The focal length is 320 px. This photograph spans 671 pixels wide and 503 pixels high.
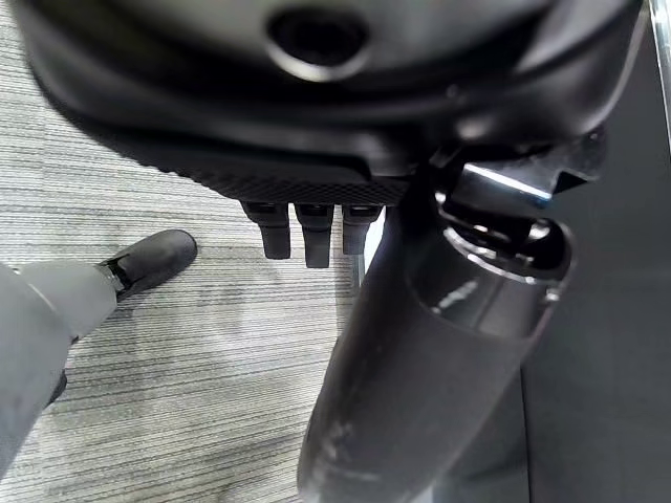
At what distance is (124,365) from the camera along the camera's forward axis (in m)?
0.500

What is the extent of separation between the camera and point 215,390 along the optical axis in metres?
0.554

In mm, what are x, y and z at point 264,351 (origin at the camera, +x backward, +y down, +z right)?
(-591, 162, -161)

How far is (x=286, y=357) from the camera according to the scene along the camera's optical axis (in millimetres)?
609

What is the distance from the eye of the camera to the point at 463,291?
0.056 m

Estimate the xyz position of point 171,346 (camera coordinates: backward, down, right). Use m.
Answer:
(-0.528, 0.135, -0.298)

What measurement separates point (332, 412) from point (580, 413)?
61.6 cm

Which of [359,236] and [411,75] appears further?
[359,236]

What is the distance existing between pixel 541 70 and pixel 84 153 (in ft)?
2.107

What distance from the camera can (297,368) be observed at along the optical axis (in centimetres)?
61.7

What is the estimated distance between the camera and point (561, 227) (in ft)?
0.206

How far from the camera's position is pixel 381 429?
6.9 cm

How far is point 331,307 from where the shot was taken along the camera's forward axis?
65.4 centimetres

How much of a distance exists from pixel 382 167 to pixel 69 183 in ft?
2.006

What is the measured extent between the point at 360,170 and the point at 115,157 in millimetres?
599

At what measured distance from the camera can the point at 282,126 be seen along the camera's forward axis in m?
0.053

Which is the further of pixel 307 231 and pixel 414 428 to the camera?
pixel 307 231

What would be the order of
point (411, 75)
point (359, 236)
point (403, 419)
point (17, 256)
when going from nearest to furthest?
point (411, 75) < point (403, 419) < point (359, 236) < point (17, 256)

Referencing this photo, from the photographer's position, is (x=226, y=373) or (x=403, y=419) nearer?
(x=403, y=419)

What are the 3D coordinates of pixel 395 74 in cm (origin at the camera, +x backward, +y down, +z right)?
(-4.7, -2.8, 0.6)

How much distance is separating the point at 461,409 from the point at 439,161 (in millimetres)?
49

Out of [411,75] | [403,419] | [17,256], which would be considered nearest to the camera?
[411,75]

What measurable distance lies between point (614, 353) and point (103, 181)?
0.817 meters
